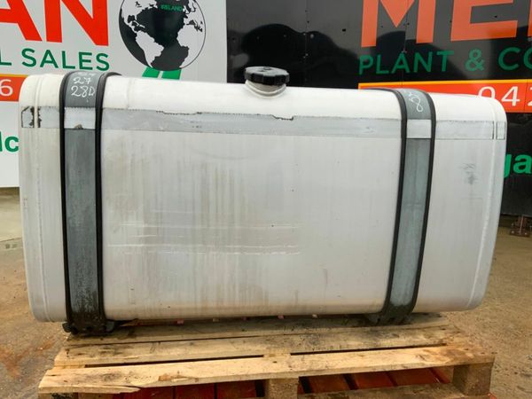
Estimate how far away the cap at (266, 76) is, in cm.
122.0
